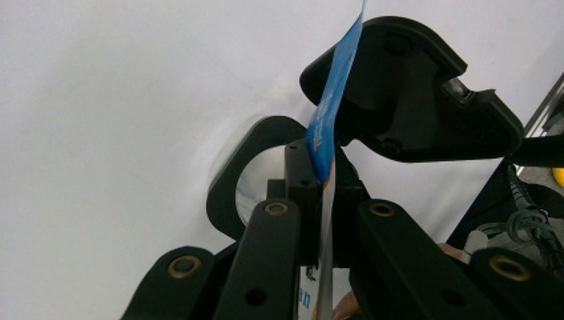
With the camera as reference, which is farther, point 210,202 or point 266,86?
point 266,86

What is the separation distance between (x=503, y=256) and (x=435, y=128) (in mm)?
66

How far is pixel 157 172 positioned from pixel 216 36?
4.46 inches

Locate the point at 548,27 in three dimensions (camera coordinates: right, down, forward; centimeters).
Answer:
(26.0, -13.0, 28.1)

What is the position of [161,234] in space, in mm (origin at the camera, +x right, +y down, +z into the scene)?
(-97, 59, 232)

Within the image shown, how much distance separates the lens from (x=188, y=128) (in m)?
0.224

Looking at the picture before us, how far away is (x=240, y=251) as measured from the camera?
62 millimetres

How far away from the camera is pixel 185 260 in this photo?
62 millimetres

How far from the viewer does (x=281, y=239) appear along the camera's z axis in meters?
0.066

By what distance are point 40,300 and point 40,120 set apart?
0.137 metres

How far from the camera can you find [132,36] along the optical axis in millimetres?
206

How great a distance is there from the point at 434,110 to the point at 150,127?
0.191m

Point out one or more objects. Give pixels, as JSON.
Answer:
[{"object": "packet", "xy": [333, 100]}]

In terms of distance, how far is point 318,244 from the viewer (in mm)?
83

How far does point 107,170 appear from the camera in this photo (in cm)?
21.6

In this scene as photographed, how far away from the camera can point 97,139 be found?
21.1 cm

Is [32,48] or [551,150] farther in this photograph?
[551,150]

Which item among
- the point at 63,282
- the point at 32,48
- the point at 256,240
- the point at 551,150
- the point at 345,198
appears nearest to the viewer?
the point at 256,240
